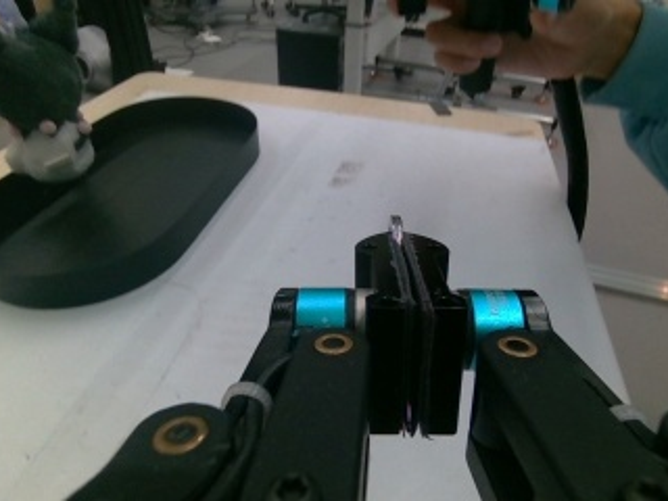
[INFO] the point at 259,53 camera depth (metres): 2.815
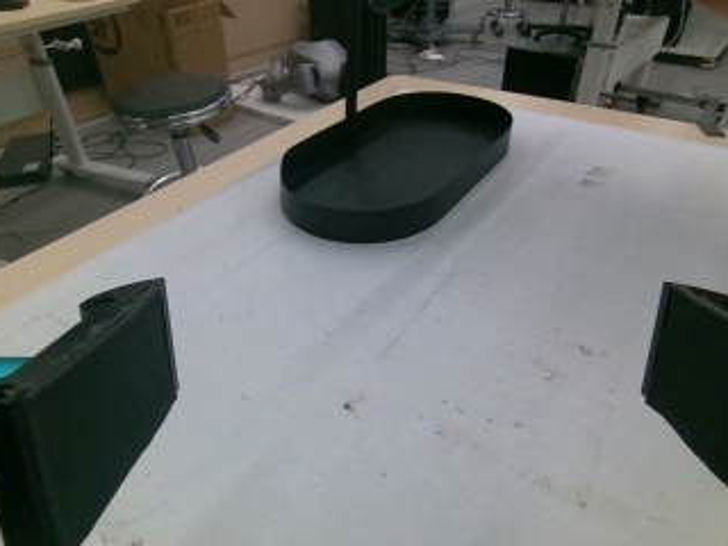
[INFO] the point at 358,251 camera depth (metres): 0.380
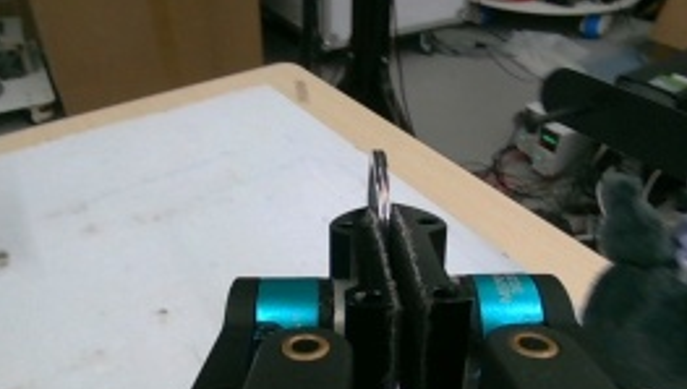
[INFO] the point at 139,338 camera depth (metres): 0.373
